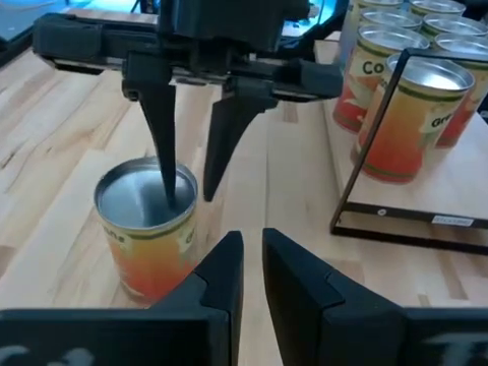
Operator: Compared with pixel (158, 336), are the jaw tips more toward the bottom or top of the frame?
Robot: Top.
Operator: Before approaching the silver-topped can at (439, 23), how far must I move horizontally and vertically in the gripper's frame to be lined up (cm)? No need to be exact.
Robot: 23 cm to the right, 10 cm up.
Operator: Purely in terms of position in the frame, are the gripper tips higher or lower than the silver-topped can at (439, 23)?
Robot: Lower.
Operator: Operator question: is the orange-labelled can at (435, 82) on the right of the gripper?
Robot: Yes.
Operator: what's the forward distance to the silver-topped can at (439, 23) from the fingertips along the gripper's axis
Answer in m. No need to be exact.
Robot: 0.31 m.
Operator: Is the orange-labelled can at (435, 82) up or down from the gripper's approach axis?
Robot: Up.
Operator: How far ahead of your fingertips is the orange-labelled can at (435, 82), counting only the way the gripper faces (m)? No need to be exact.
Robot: 0.17 m.
